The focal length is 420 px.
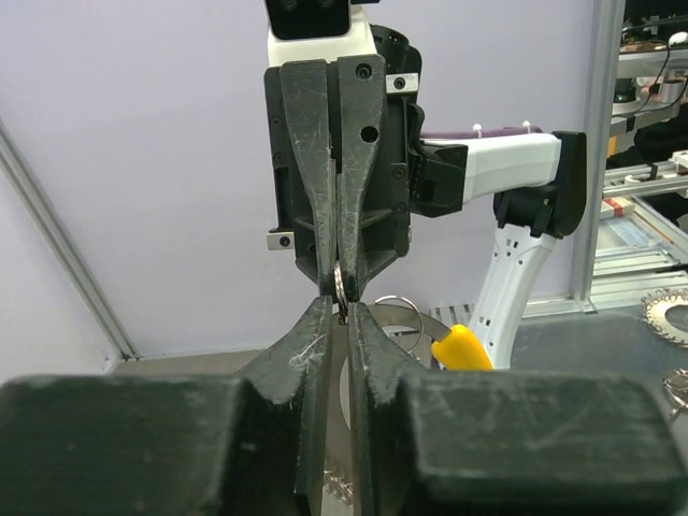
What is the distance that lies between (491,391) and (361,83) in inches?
7.31

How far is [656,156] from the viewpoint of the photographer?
1363mm

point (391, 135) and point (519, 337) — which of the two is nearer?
point (391, 135)

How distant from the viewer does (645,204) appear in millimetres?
1071

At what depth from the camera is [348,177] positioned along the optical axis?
0.177m

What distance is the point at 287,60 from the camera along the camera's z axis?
0.211 meters

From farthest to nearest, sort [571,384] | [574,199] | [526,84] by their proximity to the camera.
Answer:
[526,84]
[574,199]
[571,384]

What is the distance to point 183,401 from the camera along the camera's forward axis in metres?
0.033

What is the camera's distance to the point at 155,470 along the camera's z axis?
29 mm

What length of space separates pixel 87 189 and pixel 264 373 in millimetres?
875

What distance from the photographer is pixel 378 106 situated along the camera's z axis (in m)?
0.192

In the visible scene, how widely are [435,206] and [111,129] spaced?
0.659 metres

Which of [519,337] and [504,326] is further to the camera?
[519,337]

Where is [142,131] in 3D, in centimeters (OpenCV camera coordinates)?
(-35.5, -22.6, 73.4)

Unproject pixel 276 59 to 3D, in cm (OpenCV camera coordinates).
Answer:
(-3.4, -10.1, 21.1)

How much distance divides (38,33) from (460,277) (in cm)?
84.7

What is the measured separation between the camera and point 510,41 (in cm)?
63.6
